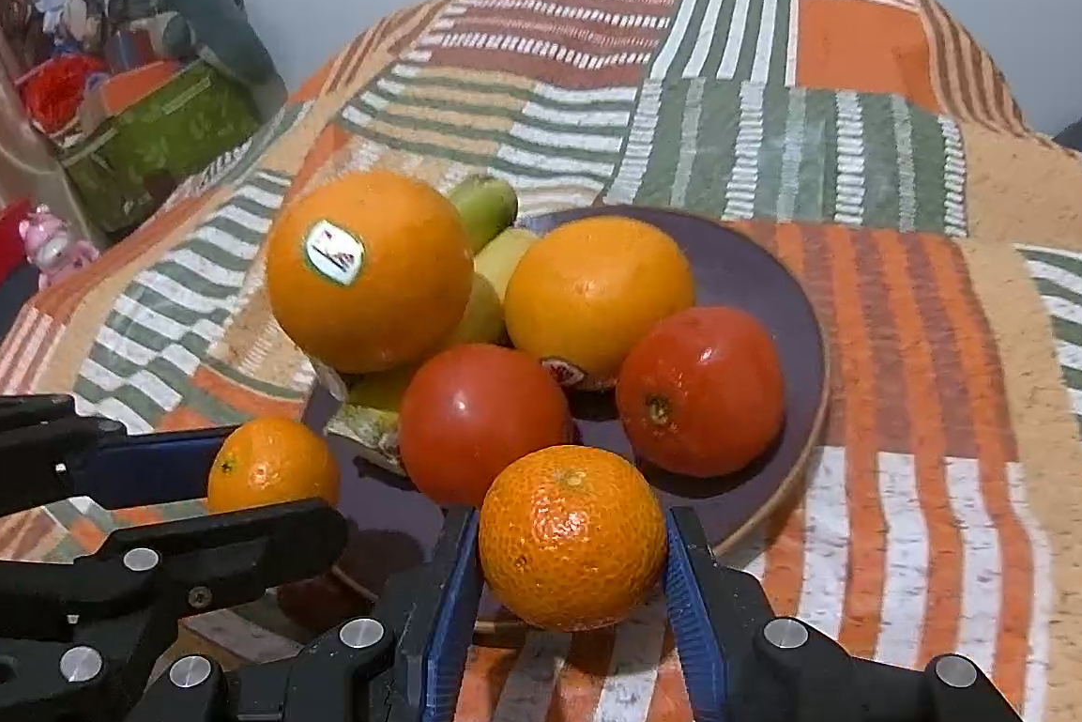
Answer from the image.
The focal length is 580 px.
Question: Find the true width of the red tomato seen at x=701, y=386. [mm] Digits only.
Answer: 44

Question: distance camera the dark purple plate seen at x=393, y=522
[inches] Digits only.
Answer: 6.9

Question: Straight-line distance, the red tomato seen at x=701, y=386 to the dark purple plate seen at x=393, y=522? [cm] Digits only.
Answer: 10.4

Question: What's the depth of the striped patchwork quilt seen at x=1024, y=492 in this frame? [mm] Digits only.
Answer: 138

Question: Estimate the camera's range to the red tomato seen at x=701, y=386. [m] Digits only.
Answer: 0.138

